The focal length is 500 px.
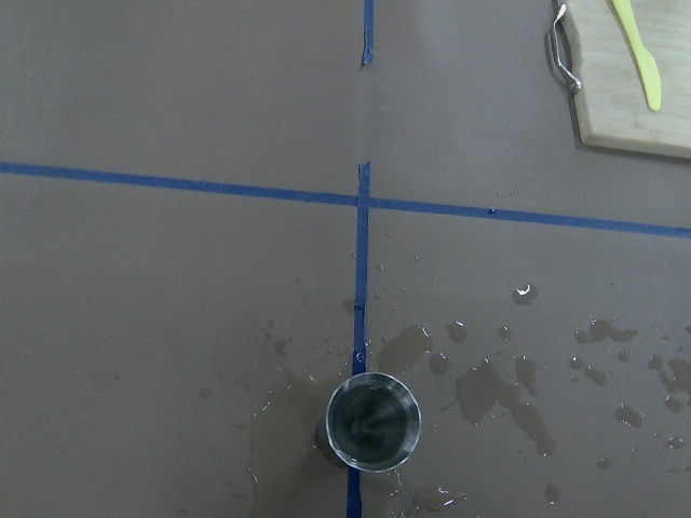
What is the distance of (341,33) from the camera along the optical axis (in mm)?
497

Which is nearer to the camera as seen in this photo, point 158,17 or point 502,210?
point 502,210

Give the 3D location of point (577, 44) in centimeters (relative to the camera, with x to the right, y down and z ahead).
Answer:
(23.8, -22.4, 51.6)

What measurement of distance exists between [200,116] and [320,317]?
208 millimetres

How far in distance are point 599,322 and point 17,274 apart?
455 mm

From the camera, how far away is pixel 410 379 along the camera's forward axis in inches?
14.83

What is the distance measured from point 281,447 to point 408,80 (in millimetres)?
350

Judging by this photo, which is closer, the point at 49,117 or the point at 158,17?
the point at 49,117

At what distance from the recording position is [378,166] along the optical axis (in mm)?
444

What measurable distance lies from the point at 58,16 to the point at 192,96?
0.151 meters

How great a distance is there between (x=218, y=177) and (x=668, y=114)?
0.438 meters

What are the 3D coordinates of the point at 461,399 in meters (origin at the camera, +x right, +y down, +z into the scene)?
(0.086, 0.103, 0.376)

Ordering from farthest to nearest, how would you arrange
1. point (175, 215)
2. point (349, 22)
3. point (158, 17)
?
1. point (349, 22)
2. point (158, 17)
3. point (175, 215)

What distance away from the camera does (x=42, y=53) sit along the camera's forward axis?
44.1cm

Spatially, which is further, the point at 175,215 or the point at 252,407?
the point at 175,215

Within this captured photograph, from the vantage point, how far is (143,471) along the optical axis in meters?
0.329

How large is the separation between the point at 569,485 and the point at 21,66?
0.558 m

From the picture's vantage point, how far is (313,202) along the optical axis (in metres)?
0.422

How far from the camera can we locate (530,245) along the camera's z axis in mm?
435

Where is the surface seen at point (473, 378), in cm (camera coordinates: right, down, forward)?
(9.7, 8.9, 38.3)

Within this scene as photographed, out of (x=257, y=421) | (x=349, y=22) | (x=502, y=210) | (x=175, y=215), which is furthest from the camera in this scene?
(x=349, y=22)

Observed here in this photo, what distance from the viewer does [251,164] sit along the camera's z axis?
0.427 meters

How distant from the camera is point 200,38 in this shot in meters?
0.471
